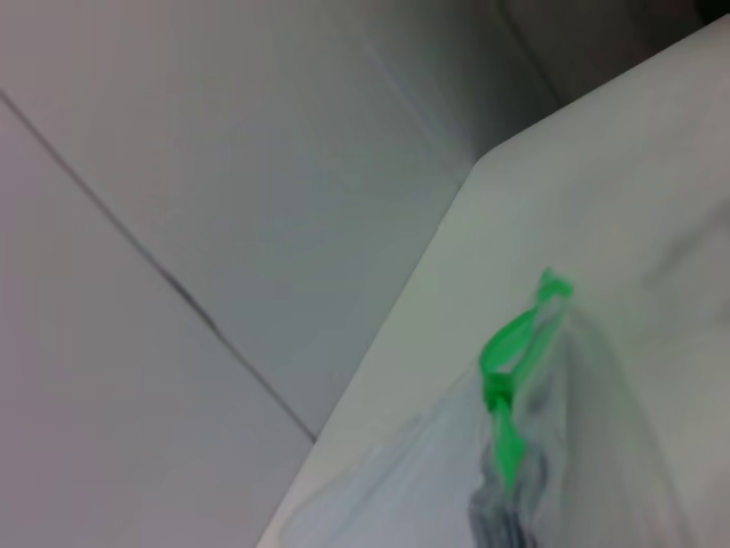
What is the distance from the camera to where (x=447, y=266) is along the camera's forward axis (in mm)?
640

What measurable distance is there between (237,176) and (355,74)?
225 mm

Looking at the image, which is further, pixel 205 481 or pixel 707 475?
pixel 205 481

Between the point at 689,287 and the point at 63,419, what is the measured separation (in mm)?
359

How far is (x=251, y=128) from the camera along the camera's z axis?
0.588 metres

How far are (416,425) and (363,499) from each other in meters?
0.058

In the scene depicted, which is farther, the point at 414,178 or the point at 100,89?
the point at 414,178

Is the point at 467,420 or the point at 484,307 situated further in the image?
the point at 484,307

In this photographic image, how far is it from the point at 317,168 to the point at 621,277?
0.998 ft

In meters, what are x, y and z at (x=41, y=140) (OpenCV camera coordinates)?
(-0.203, -0.088, 0.451)

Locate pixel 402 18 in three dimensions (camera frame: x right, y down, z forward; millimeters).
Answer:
(52, -304, 821)

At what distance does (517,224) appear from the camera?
1.991 feet

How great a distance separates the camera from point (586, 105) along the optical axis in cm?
74.1

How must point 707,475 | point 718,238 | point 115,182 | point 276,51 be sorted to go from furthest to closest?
point 276,51
point 115,182
point 718,238
point 707,475

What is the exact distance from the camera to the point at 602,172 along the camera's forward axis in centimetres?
57.1

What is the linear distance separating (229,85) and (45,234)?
22.0 cm

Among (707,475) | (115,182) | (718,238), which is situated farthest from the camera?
(115,182)

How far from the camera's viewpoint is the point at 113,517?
414 millimetres

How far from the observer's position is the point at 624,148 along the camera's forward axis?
1.906 ft

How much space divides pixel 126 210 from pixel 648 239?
345 mm

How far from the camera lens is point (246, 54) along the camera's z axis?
611mm

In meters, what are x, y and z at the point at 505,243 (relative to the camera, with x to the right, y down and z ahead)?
(0.126, -0.028, 0.589)

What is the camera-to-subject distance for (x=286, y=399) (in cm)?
52.8
